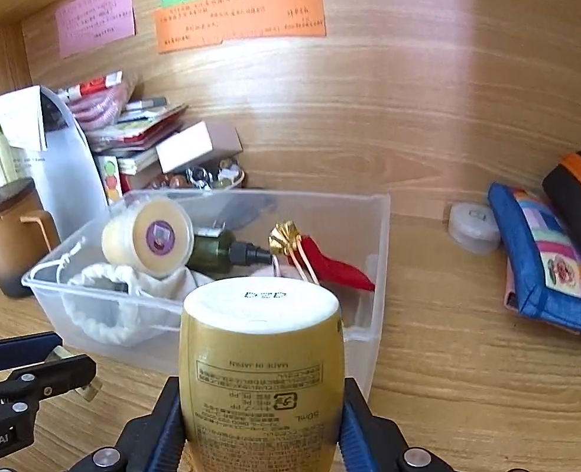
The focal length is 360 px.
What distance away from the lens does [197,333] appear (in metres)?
0.085

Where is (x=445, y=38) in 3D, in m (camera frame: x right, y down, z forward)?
(0.163, -0.213, 0.320)

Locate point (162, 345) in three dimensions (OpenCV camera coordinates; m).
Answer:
(-0.081, 0.068, 0.214)

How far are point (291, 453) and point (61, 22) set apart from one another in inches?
23.75

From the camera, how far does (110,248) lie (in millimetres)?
280

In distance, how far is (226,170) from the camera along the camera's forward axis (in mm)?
416

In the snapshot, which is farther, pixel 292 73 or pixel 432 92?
pixel 292 73

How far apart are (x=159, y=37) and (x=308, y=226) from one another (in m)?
0.314

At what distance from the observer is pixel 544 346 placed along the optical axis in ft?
0.780

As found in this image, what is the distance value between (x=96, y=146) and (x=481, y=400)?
1.419ft

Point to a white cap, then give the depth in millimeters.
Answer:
(261,304), 94 millimeters

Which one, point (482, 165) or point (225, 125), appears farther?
point (225, 125)

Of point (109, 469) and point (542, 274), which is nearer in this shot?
point (109, 469)

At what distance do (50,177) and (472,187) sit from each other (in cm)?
51.1

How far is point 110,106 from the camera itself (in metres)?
0.369

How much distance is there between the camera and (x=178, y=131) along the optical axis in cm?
44.7

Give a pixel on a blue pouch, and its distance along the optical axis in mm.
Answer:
[554,272], 226 mm

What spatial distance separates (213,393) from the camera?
83mm

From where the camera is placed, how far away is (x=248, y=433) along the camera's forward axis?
8.3cm
